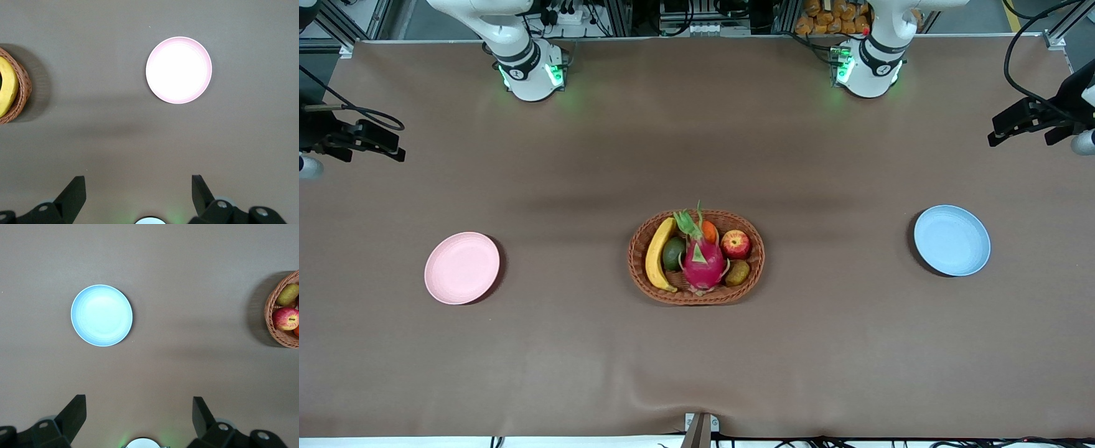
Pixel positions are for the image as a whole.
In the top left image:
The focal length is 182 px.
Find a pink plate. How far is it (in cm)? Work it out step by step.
Pixel: (179, 70)
Edge pixels: (178, 36), (178, 104)
Size in the image = 104 - 36 = 68 px
True size ≈ 20.0 cm
Depth = focal length × true size / size in the image = 182 × 20.0 / 68 = 53.5 cm
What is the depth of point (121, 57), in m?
0.56
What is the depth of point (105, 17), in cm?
53.2
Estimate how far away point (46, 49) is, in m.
0.56
